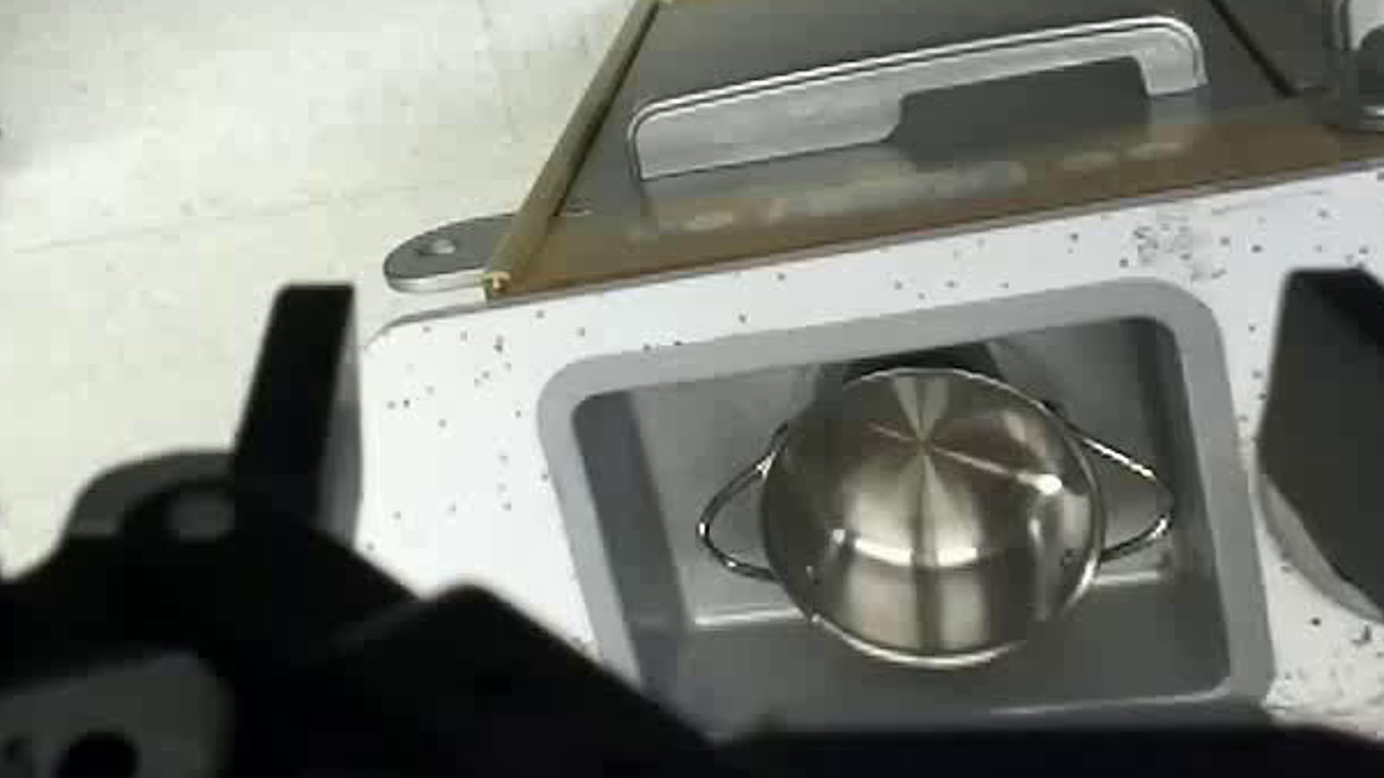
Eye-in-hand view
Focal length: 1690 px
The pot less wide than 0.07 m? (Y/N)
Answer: N.
